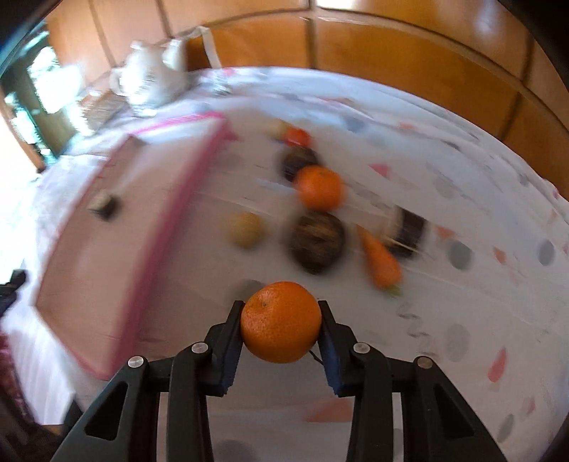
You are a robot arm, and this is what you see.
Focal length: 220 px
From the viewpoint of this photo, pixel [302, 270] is 160 millimeters away.
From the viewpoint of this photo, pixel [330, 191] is 161 millimeters away.
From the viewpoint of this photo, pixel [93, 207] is 183 millimeters away.
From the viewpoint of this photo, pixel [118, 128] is 353 millimeters away.
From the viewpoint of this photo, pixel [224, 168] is 219 millimeters away.
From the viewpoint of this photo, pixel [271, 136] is 243 millimeters away.
